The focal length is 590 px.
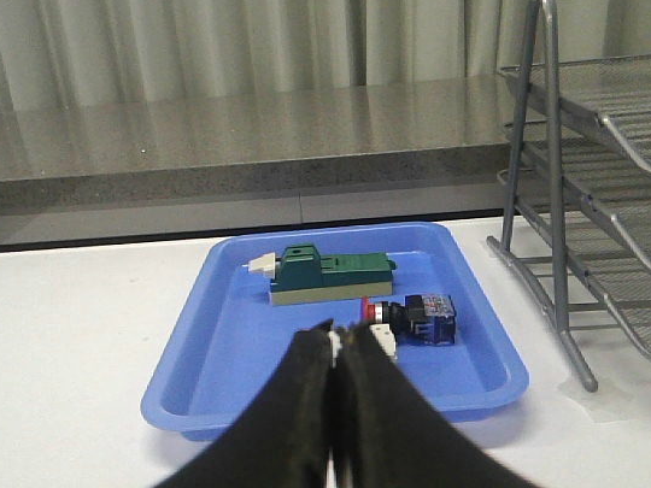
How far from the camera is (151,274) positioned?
2.198 ft

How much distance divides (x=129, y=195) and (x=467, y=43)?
781mm

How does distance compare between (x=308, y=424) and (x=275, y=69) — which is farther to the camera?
(x=275, y=69)

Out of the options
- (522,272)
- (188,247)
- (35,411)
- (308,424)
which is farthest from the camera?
(188,247)

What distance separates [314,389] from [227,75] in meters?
1.198

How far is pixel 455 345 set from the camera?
1.580 feet

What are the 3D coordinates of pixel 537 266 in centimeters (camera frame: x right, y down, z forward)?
(20.8, 2.2, 58.1)

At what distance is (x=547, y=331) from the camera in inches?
19.54

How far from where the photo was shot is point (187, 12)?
3.915 ft

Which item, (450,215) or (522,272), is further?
(450,215)

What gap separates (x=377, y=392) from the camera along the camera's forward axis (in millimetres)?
91

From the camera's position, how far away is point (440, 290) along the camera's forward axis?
0.573m

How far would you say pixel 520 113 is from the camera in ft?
1.728

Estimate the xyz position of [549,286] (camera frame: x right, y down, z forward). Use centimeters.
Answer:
(20.6, 3.9, 54.6)

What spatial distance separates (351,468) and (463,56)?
1.221m

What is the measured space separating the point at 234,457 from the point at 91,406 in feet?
1.407

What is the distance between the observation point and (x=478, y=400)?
0.378 metres

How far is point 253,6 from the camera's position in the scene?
3.895 ft

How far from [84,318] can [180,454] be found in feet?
0.803

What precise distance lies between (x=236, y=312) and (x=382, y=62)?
0.806m

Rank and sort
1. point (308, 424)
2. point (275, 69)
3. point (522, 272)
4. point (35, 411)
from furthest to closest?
point (275, 69), point (522, 272), point (35, 411), point (308, 424)

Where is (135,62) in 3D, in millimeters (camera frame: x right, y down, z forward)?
(-401, -385, 1251)

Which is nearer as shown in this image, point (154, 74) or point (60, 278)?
point (60, 278)
